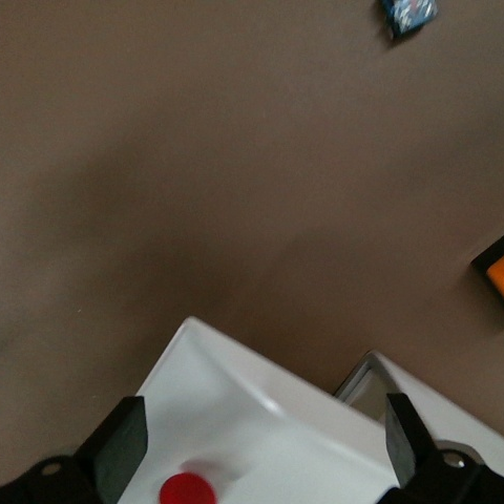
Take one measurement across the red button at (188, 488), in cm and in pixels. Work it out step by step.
Actual size ≈ 3.2 cm
Endpoints: (162, 488), (211, 488)
Size in pixels = 211 - 162 = 49 px
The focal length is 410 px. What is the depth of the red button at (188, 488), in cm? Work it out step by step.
Depth = focal length * actual size / size in pixels = 410 * 3.2 / 49 = 26.8 cm
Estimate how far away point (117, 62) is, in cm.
35.5
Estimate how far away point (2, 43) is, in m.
0.34
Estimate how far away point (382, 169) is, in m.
0.39
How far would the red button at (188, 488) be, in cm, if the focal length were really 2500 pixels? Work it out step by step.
Depth = focal length * actual size / size in pixels = 2500 * 3.2 / 49 = 163.3 cm
